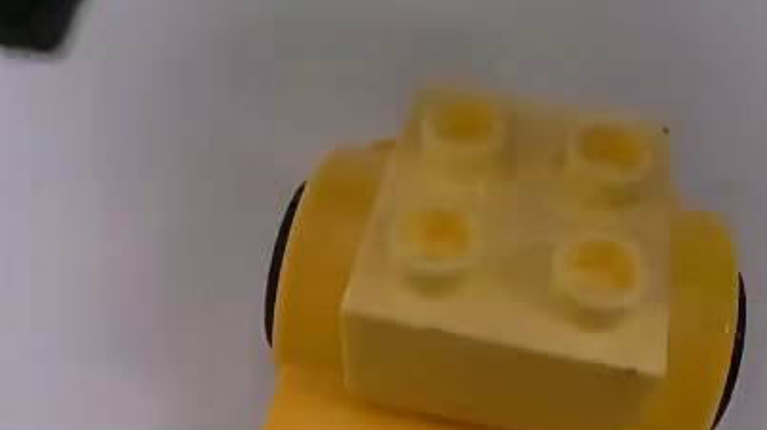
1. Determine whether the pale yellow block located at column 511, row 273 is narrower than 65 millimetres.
yes
